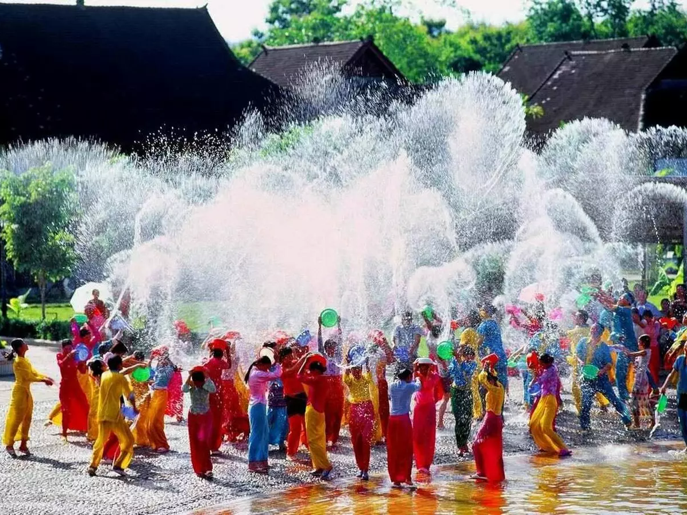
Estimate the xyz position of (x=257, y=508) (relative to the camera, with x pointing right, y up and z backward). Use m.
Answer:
(-0.86, -2.52, -12.32)

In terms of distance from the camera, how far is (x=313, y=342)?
16438mm

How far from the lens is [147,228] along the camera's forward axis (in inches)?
1100

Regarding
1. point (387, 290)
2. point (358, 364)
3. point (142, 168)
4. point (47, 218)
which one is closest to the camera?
point (358, 364)

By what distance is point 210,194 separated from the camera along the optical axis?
29.0m

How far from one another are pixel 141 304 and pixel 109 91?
19767 mm

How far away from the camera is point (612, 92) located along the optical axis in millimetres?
49063

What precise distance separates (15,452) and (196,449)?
2.79 metres

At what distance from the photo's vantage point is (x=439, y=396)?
625 inches

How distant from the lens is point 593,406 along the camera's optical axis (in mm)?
18000

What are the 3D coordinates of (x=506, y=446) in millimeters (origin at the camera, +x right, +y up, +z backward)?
(2033, -2358, -15273)

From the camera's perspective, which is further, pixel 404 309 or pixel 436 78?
pixel 436 78

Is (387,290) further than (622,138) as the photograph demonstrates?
No

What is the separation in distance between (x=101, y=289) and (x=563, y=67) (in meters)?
36.4

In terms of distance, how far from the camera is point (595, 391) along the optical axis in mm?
16141

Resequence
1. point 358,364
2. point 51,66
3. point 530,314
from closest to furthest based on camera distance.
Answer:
1. point 358,364
2. point 530,314
3. point 51,66

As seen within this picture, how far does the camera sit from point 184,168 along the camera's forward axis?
35031mm

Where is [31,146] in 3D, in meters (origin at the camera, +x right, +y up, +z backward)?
(-9.19, 3.28, -36.12)

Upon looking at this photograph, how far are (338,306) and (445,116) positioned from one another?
40.1 feet

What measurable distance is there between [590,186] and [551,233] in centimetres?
333

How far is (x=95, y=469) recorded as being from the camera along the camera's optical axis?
44.3 feet

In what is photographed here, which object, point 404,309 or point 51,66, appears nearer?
point 404,309

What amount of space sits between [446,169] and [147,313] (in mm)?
11339
